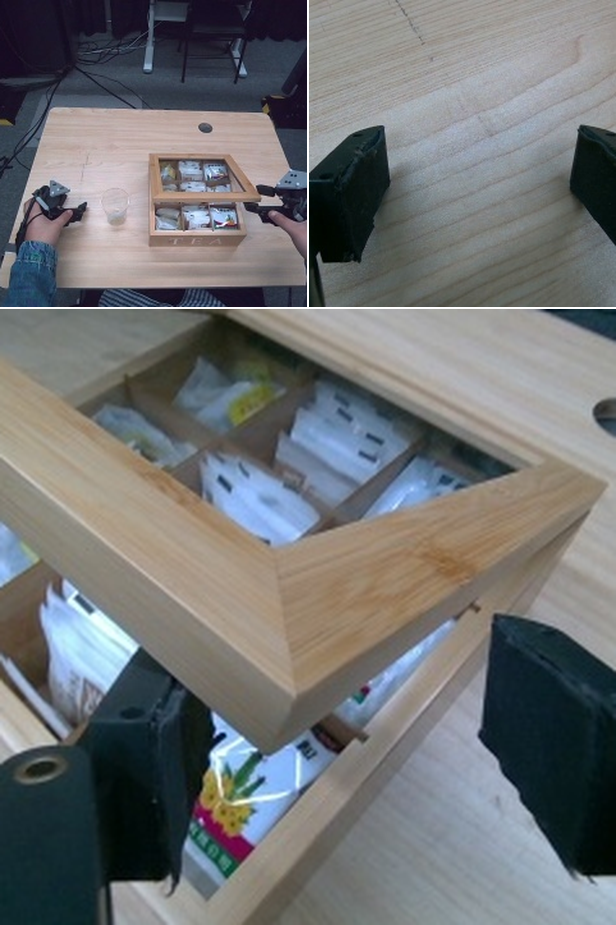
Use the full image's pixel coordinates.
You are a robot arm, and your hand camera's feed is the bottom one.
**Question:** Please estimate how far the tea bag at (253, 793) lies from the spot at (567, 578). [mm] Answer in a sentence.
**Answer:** A straight line from the tea bag at (253, 793) to the spot at (567, 578) would be 228 mm long.

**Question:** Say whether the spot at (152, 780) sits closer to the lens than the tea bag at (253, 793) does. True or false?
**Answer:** True.

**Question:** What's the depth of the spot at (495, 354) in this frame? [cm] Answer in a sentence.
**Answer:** The spot at (495, 354) appears at a camera distance of 43.7 cm.

